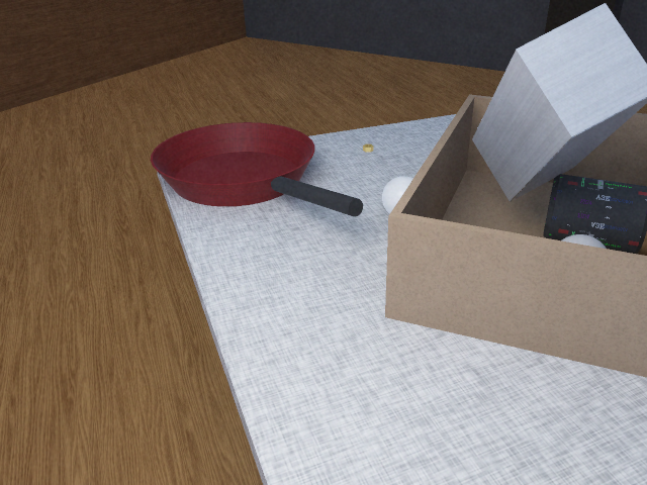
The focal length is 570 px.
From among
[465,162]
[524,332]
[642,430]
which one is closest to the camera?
[642,430]

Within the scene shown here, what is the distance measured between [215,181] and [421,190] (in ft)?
1.254

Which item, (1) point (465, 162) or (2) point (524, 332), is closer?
(2) point (524, 332)

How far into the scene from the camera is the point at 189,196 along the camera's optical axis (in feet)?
2.668

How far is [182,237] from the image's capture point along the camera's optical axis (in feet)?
2.441

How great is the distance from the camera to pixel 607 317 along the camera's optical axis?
491 mm

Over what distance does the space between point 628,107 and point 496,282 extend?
0.189m

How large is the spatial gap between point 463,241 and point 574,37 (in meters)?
0.204

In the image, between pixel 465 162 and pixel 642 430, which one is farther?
pixel 465 162

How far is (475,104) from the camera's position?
0.835m

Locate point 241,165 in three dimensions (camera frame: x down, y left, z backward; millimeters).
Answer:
(-123, 130, -923)

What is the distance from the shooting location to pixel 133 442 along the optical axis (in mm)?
1224

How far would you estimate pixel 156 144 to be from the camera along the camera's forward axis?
2.639 metres

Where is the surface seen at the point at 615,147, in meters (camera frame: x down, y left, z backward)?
(-0.135, -0.412, -0.785)

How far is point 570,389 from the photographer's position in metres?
0.496

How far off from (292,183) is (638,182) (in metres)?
0.493

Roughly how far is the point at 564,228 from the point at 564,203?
0.030 metres

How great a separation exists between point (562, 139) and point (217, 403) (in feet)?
3.376

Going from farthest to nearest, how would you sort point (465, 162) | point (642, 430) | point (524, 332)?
point (465, 162), point (524, 332), point (642, 430)

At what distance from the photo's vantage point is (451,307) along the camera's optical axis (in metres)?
0.552

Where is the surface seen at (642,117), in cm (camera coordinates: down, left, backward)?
(-17.0, -43.3, -75.2)

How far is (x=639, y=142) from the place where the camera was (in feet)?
2.523
